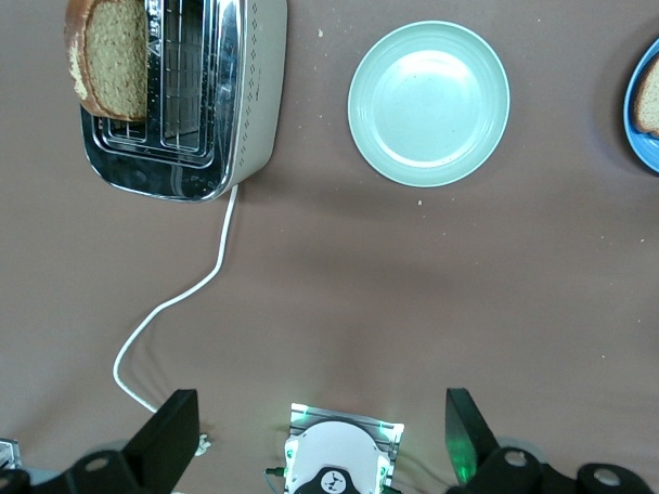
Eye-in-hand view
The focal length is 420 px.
Query: If the photo were rotated a quarter turn clockwise, would the toaster seen at (215, 25) end up nearer the bottom or top?
Result: top
Query: If the slice seen at (104, 20) started tipping sideways toward the toaster seen at (215, 25), which side of the slice seen at (104, 20), left or right as the camera sees it, would need a brace?
Result: right
